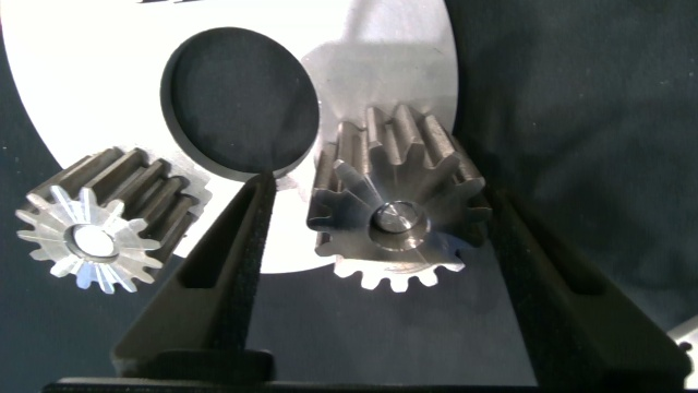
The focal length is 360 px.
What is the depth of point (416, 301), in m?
0.176
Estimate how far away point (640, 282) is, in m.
0.174
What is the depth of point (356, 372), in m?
0.203
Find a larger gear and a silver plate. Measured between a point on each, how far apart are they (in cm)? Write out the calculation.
Larger gear: at (398, 205), depth ≈ 10.3 cm
Silver plate: at (91, 48), depth ≈ 10.6 cm
Offset across the image ≈ 10.4 cm
Depth offset = 10.6 - 10.3 = 0.3 cm
Distance = √(offset across the image² + depth offset²) = √(10.4² + 0.3²) = 10.4 cm
